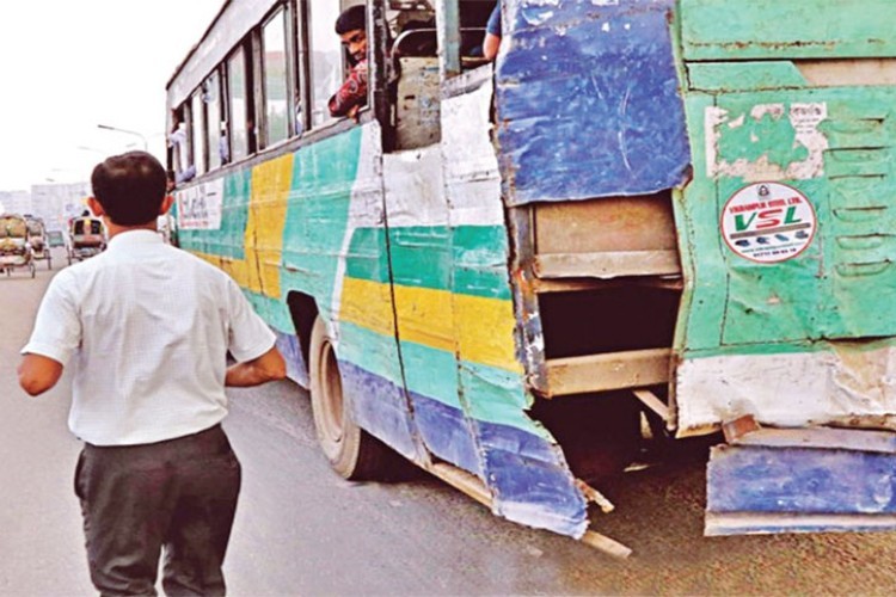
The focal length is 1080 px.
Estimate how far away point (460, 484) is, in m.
4.254
